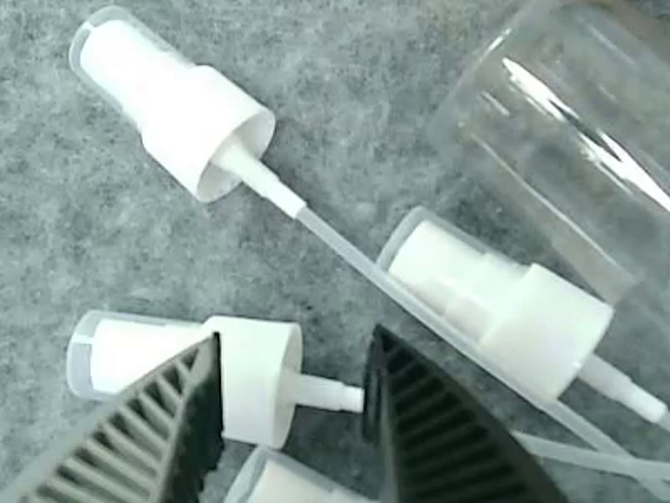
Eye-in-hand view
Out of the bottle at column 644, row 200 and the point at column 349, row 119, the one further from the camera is the point at column 349, row 119.
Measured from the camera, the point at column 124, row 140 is 18.6 cm away.
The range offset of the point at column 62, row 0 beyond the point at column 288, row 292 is 3.3 cm.
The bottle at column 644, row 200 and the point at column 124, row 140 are 11.9 cm apart.
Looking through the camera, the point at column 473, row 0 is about 19.3 cm away.
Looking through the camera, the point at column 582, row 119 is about 15.8 cm away.
